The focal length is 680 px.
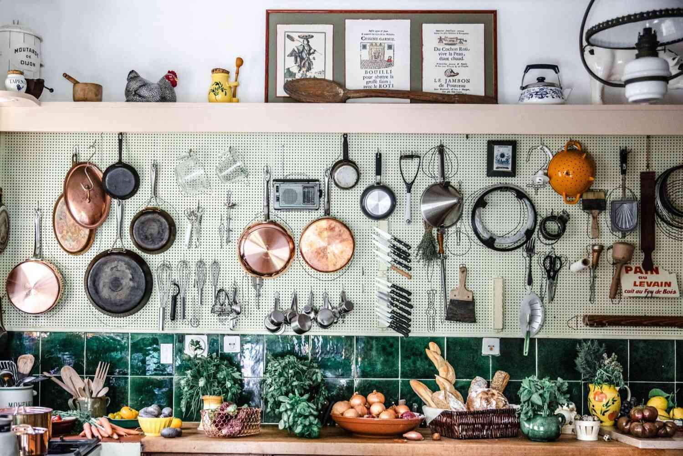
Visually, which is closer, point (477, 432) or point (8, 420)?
point (8, 420)

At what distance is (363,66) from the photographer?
366cm

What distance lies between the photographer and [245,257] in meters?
3.56

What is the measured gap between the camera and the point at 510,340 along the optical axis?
3.57 meters

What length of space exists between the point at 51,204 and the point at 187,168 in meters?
0.75

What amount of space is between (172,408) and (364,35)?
2.22m

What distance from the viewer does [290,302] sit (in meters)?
3.59

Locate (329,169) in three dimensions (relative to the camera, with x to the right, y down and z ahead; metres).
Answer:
(-0.06, -0.31, 3.62)

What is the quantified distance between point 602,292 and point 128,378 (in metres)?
2.53

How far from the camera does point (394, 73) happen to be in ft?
12.0

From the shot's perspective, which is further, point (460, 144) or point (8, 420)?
point (460, 144)

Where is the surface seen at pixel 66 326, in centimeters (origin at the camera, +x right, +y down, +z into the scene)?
(-145, 52, 359)

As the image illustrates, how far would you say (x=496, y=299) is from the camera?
11.7 ft

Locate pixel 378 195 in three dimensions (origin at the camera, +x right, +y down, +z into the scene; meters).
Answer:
(0.19, -0.17, 3.58)

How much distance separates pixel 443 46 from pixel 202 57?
4.30 feet

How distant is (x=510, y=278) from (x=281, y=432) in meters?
1.42

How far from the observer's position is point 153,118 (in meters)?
3.49

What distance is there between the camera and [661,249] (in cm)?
358

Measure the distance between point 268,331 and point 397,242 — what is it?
823 millimetres

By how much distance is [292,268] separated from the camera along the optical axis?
3.60 meters
